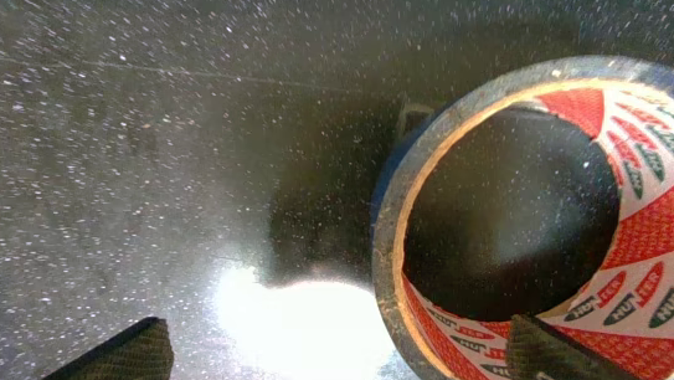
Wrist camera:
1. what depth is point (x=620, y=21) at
about 0.134 metres
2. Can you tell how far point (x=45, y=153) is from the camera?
about 0.156 metres
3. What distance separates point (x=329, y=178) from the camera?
about 0.147 metres
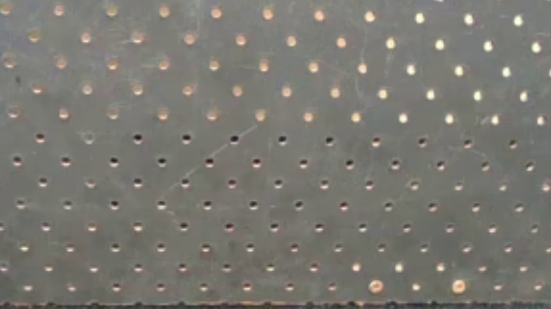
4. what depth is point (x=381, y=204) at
about 0.368 metres
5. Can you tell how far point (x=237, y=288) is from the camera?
about 0.369 metres
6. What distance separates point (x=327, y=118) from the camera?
about 0.347 metres
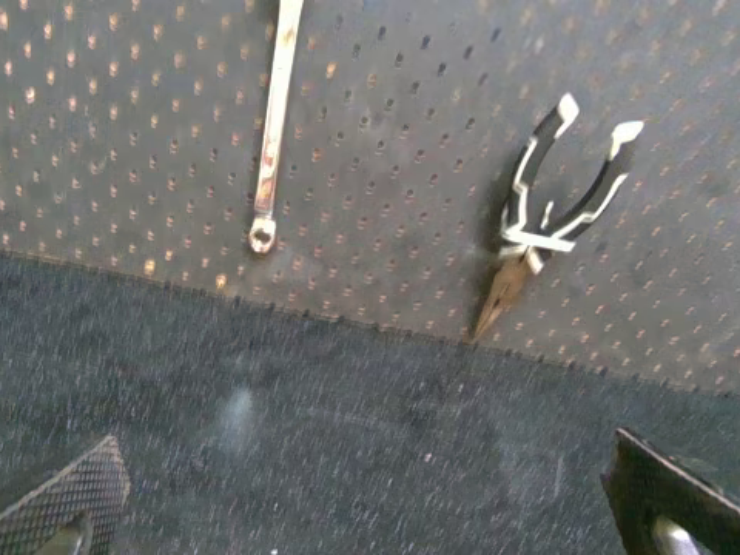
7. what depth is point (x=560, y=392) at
about 0.362 metres
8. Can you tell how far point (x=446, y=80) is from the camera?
about 0.301 metres
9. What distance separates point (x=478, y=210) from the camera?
about 0.338 metres
